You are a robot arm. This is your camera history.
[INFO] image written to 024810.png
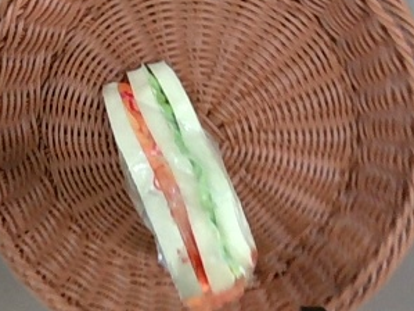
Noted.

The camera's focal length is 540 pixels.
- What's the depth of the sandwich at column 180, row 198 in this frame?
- 11.6 in
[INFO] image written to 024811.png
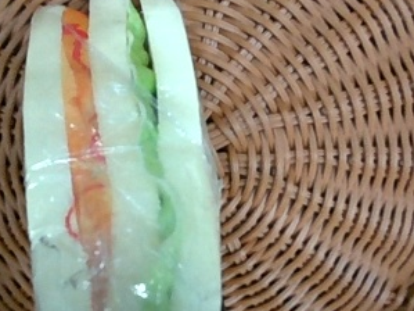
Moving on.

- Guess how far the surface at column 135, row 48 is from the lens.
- 6.2 in
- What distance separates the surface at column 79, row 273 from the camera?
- 5.0 in
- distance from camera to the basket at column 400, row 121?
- 7.9 in
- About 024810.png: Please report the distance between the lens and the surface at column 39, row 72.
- 13.9 in
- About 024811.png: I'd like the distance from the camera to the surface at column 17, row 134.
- 7.9 in
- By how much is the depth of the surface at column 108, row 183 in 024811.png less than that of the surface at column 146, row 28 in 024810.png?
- 8.4 in
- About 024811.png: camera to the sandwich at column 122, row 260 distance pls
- 5.1 in
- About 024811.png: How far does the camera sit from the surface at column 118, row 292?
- 5.0 in
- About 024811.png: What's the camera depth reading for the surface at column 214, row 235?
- 5.4 in
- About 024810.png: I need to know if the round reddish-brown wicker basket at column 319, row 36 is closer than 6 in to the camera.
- No
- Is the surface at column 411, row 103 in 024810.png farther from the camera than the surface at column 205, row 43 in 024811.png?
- Yes
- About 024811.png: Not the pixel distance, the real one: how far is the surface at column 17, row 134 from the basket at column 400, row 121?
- 5.6 in
